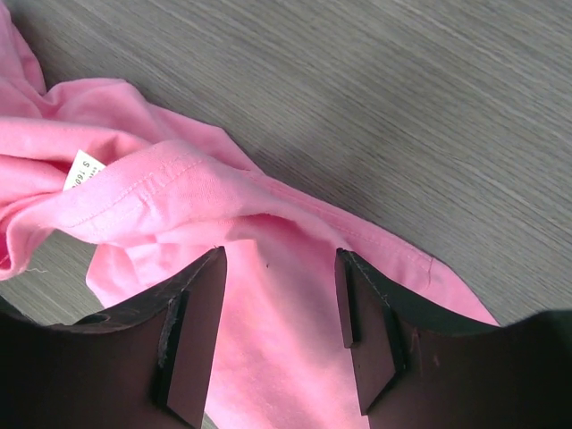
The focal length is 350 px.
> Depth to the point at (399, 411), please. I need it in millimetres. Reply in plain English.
The point at (399, 411) appears at a camera distance of 75 millimeters.
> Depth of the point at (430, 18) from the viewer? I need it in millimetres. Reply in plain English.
From where the picture was taken, the point at (430, 18) is about 181 millimeters away.
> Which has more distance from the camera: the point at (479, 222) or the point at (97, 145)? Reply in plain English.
For the point at (97, 145) versus the point at (479, 222), the deeper object is the point at (479, 222).
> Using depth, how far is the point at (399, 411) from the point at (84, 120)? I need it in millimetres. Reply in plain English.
Measured point to point, the point at (399, 411) and the point at (84, 120) are 213 millimeters apart.
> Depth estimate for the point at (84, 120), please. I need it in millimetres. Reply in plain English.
The depth of the point at (84, 120) is 201 millimeters.
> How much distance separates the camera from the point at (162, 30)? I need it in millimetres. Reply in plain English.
The point at (162, 30) lies at roughly 214 millimeters from the camera.
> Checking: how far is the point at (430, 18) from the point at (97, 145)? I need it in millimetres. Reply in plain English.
Taking depth into account, the point at (430, 18) and the point at (97, 145) are 178 millimeters apart.
